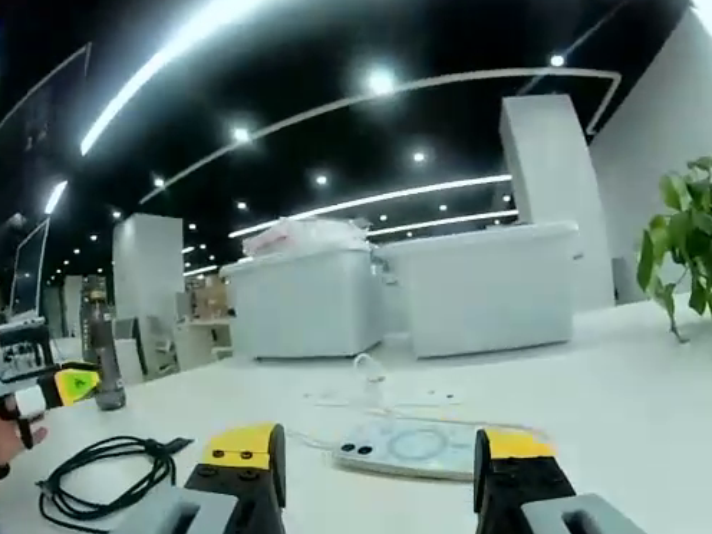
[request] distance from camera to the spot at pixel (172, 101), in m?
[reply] Around 2.394 meters
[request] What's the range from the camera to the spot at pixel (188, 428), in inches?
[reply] Around 13.3 inches
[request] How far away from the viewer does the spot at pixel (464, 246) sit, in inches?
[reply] Around 21.5 inches
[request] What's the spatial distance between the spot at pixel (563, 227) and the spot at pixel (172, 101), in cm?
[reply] Around 344.9 centimeters
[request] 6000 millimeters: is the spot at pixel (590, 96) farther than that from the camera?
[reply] No
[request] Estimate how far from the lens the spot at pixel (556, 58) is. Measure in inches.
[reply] Around 68.6 inches
